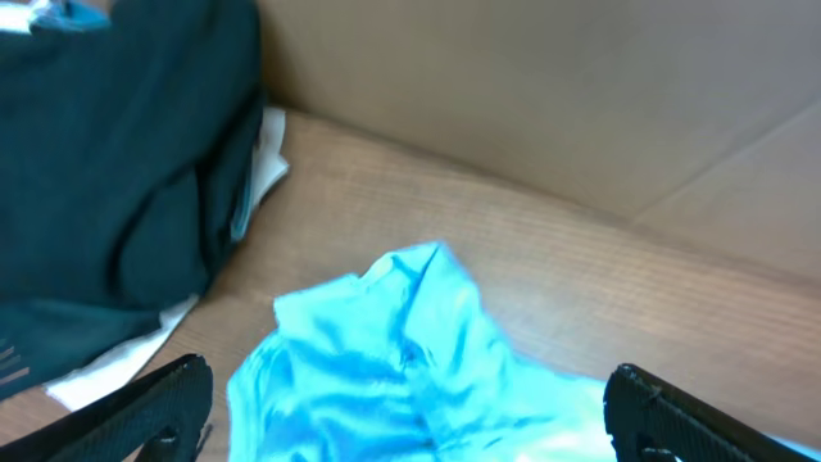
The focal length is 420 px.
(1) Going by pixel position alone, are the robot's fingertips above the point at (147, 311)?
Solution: no
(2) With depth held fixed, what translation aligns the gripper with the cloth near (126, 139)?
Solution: 14.6 centimetres to the left / 2.2 centimetres up
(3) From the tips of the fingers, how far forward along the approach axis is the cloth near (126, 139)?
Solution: 14.0 centimetres
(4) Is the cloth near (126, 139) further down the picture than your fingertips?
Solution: no
